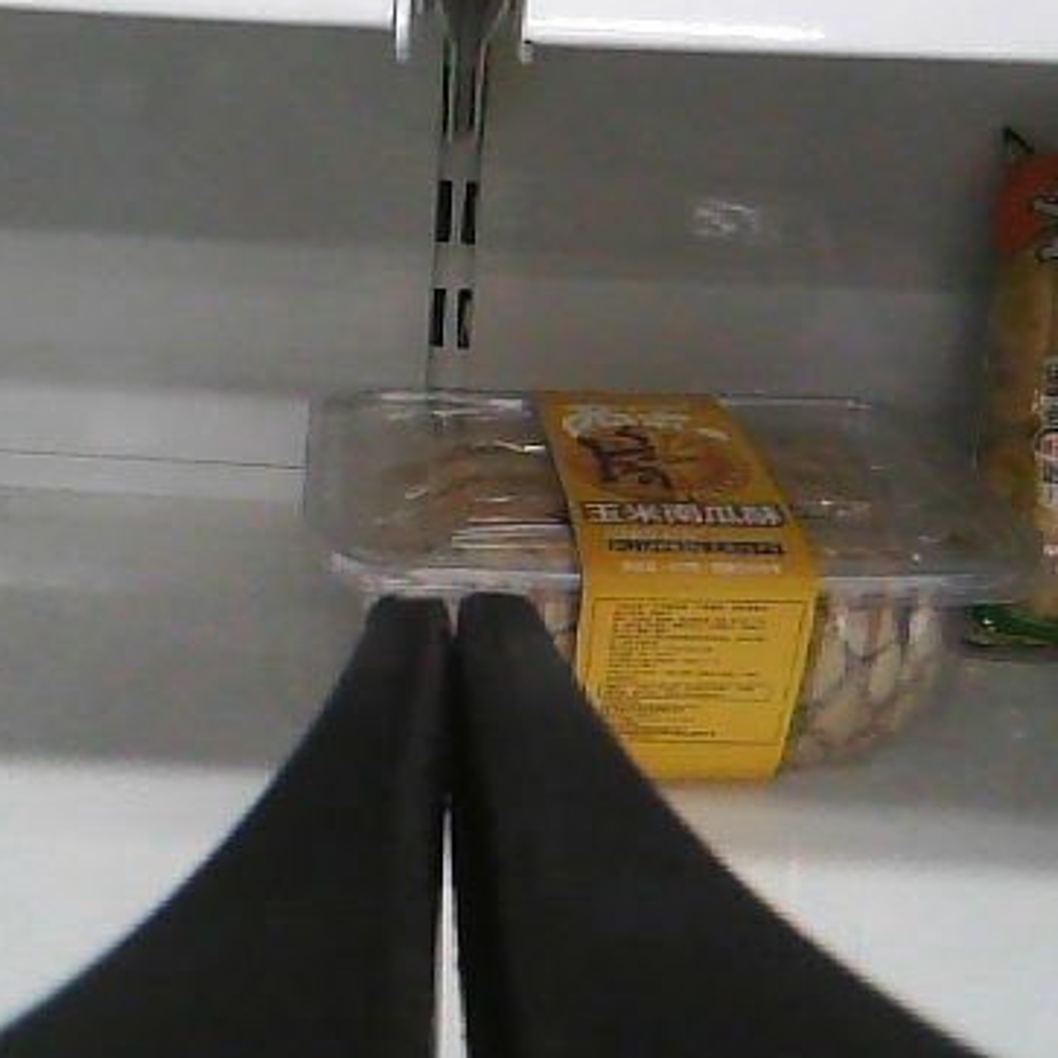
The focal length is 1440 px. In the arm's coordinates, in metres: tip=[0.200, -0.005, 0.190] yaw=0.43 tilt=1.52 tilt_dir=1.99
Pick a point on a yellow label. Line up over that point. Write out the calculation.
Yellow label: pixel (671, 566)
Going straight down, the gripper lands: below the picture
Error right in the picture: about 0.081 m
Error up in the picture: about 0.272 m
Picture right, in the arm's axes = (cos(yaw), sin(yaw)) = (cos(0.43), sin(0.43)) = (0.909, 0.417)
Picture up, in the arm's axes = (-sin(yaw), cos(yaw)) = (-0.417, 0.909)
Move = error right * picture right + error up * picture up = 0.081 * (0.909, 0.417) + 0.272 * (-0.417, 0.909) = (-0.040, 0.281) m
Target = tip + move = (0.200, -0.005) + (-0.040, 0.281) = (0.160, 0.276) m
Length of the move = sqrt((-0.040)^2 + 0.281^2) = 0.284 m
Lined up already (within 0.02 m)? 0.284 >= 0.02, so no
